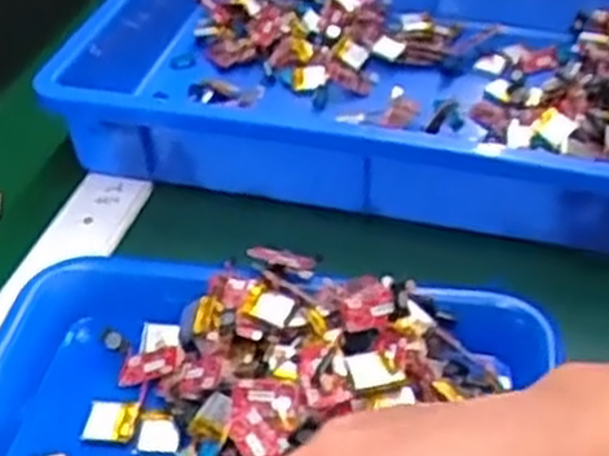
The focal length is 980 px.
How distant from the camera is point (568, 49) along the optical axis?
63.1 centimetres

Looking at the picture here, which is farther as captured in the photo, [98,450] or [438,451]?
[98,450]

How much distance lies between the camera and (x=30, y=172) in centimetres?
140.8

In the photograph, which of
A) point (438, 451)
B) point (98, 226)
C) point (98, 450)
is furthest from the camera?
point (98, 226)

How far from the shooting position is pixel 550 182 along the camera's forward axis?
0.471 metres

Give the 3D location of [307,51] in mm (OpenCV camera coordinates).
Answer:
(2, -114, 626)

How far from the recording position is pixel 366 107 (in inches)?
23.39

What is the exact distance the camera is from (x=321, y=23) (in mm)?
635

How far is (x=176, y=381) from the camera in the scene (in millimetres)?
433

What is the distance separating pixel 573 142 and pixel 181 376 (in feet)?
0.868

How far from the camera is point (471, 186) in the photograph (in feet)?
1.607

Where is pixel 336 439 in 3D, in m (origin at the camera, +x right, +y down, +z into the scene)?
(0.009, 0.061, 0.283)

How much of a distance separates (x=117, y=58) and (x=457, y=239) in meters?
0.278

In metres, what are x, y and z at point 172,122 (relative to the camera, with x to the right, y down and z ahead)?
(-0.069, -0.055, 0.511)

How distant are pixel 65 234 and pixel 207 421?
176 millimetres

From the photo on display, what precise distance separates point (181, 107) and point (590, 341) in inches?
9.33

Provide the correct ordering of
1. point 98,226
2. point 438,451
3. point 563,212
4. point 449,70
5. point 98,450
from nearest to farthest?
point 438,451, point 98,450, point 563,212, point 98,226, point 449,70

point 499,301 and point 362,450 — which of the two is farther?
point 499,301

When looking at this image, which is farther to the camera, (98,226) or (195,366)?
(98,226)

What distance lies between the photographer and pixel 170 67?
643mm

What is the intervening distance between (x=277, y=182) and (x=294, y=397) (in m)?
0.154

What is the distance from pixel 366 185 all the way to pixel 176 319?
4.74 inches

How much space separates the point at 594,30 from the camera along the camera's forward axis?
0.645 m
